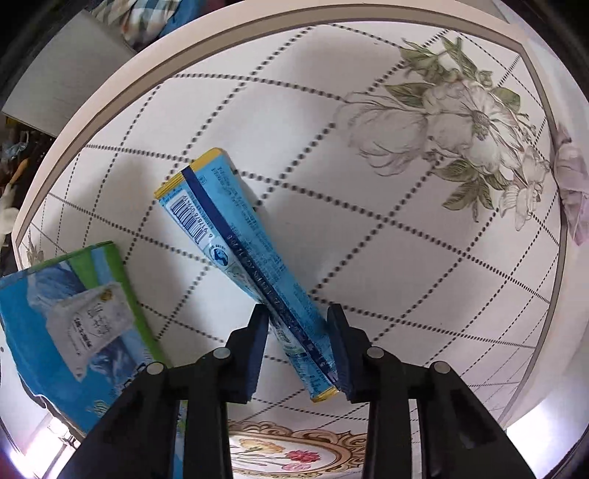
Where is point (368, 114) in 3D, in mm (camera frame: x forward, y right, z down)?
(91, 35, -66)

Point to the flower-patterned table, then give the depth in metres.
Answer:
[368, 240], 0.107 metres

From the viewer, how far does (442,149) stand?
91mm

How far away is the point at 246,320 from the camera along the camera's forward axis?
0.124 metres

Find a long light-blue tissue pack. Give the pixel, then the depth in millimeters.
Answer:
[221,221], 98 millimeters

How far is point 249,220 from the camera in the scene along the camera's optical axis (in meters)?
0.102

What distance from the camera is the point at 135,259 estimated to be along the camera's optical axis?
0.119 m

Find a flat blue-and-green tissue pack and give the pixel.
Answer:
(74, 313)

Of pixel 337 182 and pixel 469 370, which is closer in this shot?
pixel 337 182

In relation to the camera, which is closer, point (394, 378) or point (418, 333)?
point (394, 378)

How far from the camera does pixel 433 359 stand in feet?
0.415

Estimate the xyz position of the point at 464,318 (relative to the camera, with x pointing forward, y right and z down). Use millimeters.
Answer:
(116, 113, 45)

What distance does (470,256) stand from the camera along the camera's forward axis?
0.105m

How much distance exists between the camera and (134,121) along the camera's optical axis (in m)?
0.095

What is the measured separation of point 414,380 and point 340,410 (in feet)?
0.358

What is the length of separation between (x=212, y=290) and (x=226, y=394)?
2.63 inches

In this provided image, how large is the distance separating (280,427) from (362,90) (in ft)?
0.822

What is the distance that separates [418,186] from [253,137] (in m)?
0.085

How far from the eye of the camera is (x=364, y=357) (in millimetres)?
75

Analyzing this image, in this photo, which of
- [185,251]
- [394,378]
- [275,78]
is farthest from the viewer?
[185,251]
